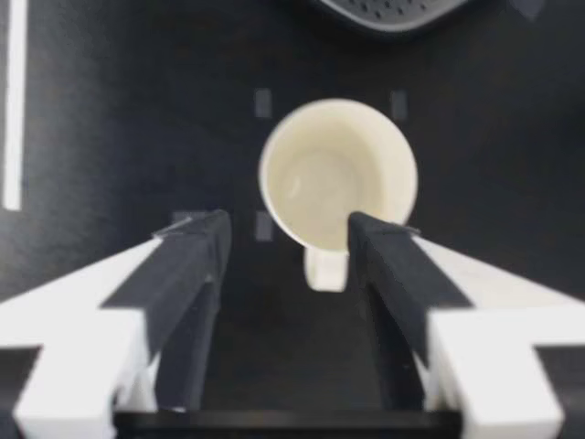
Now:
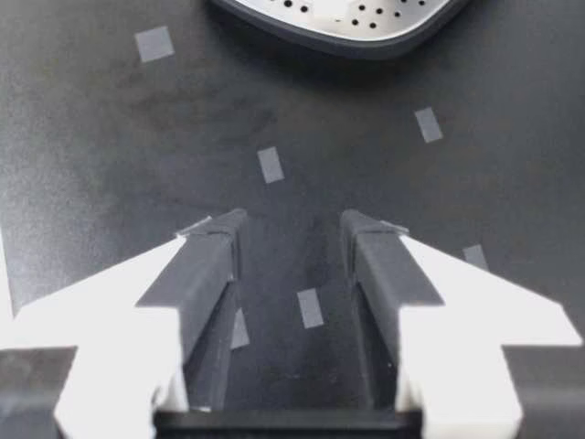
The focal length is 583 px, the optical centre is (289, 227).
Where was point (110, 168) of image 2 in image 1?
[129, 72]
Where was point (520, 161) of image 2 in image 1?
[461, 155]
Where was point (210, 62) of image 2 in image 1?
[235, 1]
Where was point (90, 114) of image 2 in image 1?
[122, 19]
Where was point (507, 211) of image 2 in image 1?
[439, 192]
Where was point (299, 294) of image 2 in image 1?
[261, 215]
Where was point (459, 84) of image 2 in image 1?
[434, 79]
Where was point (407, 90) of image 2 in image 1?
[391, 72]
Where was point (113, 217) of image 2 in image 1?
[124, 114]
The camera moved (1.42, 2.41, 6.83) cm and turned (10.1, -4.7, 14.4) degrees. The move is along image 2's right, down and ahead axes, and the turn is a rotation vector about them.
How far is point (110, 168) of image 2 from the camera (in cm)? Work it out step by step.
Same point in image 1: (129, 72)
Lens distortion: small
Without the rotation = (129, 72) rotated by (-10.1, 4.7, -14.4) degrees = (163, 216)
Shift in x = 163 - 110 = 53 px
Pixels from centre = 163 - 289 = -126 px
Depth = (focal length * move right - pixels from centre * move ahead) / shift = (583 * 1.42 - (-126) * 6.83) / 53 = (827.86 - (-860.58)) / 53 = 1688.44 / 53 = 31.9 cm
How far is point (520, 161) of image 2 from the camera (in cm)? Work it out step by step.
Same point in image 1: (461, 155)
Lens distortion: small
Without the rotation = (461, 155) rotated by (-10.1, 4.7, -14.4) degrees = (500, 209)
Shift in y = 209 - 161 = 48 px
Pixels from centre = 209 - 227 = -18 px
Depth = (focal length * move down - pixels from centre * move ahead) / shift = (583 * 2.41 - (-18) * 6.83) / 48 = (1405.03 - (-122.94)) / 48 = 1527.97 / 48 = 31.8 cm
